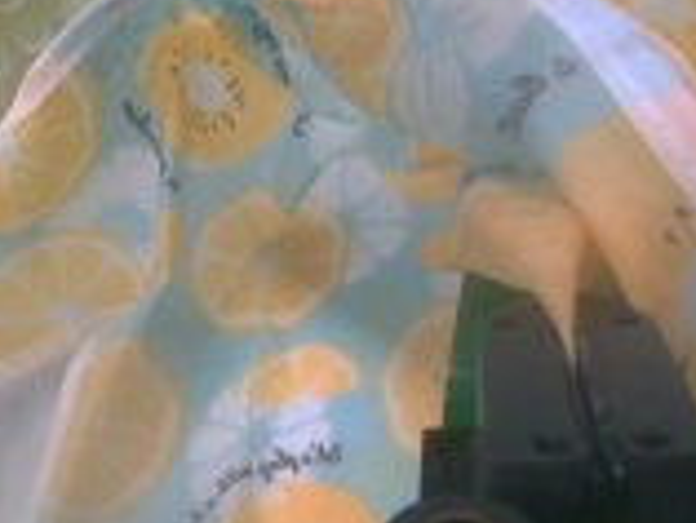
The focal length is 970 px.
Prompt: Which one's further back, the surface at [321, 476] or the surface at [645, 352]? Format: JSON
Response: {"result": "surface at [321, 476]"}

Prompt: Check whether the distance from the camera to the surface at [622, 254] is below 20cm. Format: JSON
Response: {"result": true}

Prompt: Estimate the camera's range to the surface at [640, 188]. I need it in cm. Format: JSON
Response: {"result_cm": 11.4}

